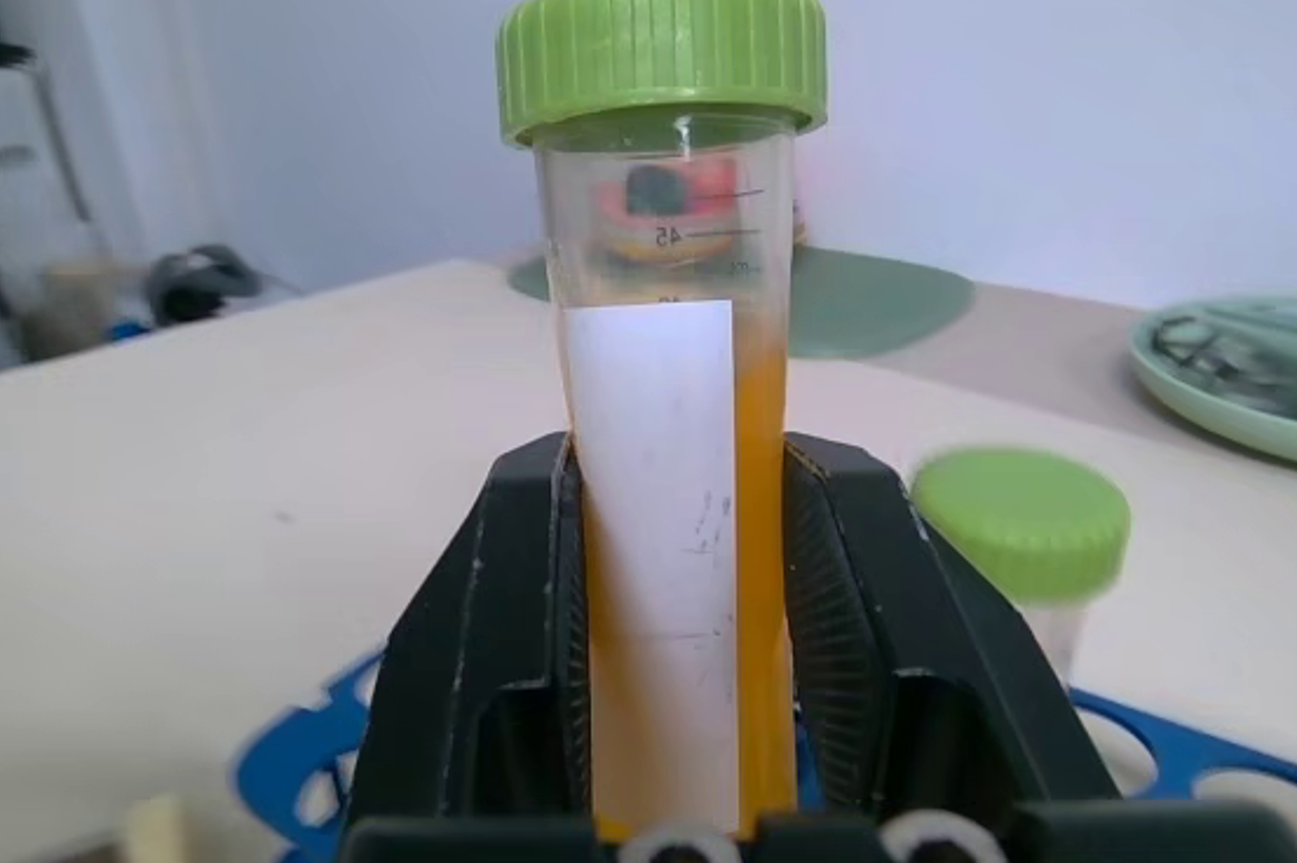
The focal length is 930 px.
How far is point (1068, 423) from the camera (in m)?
0.44
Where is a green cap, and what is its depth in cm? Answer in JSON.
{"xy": [643, 38], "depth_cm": 7.6}
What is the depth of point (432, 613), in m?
0.07
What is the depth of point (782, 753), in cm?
10.3
